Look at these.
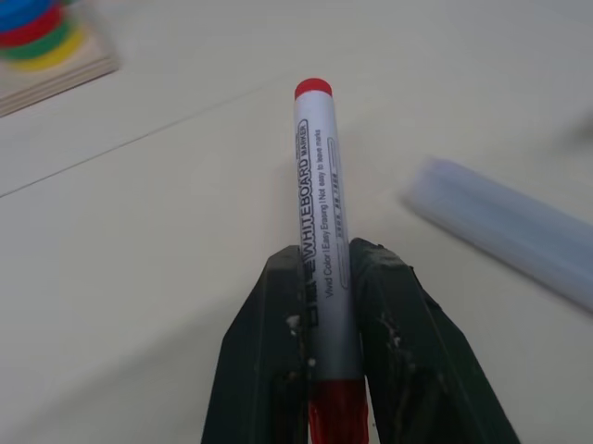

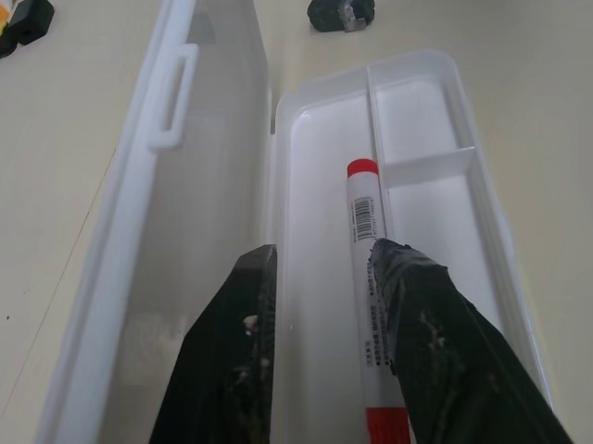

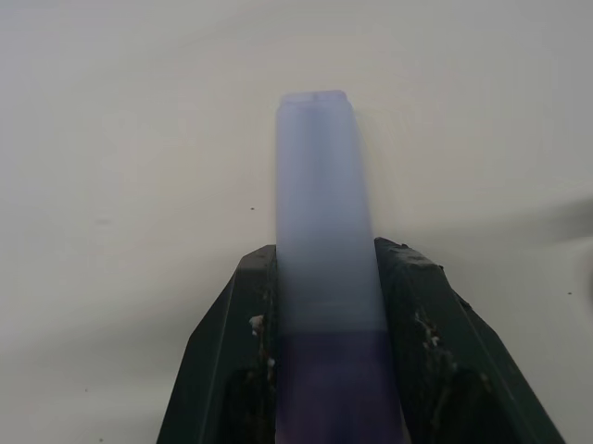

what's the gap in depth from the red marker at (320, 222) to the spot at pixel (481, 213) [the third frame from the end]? Approx. 59 mm.
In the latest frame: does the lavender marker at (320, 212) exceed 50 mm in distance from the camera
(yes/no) Yes.
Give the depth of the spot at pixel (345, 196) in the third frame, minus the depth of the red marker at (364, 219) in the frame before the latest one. -60 mm.
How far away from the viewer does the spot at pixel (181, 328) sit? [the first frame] Approx. 151 mm.
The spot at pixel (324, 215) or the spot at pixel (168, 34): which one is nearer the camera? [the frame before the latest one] The spot at pixel (168, 34).
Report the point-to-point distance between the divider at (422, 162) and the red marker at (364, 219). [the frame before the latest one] Approx. 36 mm.
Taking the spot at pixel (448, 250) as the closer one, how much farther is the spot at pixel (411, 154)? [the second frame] Approx. 24 mm.
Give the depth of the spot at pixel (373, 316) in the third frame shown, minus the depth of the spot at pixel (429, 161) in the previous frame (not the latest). -80 mm.
